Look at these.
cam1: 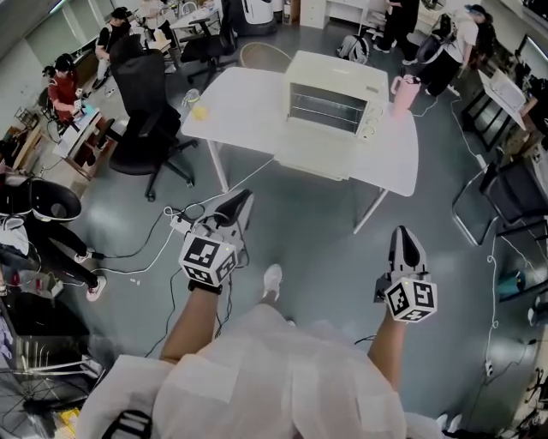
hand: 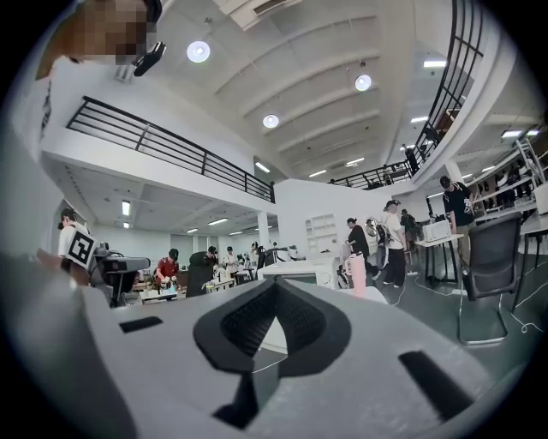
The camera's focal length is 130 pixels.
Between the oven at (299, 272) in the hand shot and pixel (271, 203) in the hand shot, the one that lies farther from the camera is pixel (271, 203) in the hand shot.
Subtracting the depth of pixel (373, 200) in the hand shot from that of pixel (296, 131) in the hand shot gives one hundred forty-eight centimetres.
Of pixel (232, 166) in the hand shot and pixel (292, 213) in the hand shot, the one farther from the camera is pixel (292, 213) in the hand shot.
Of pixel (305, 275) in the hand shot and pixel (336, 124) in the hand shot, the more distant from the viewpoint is pixel (336, 124) in the hand shot.
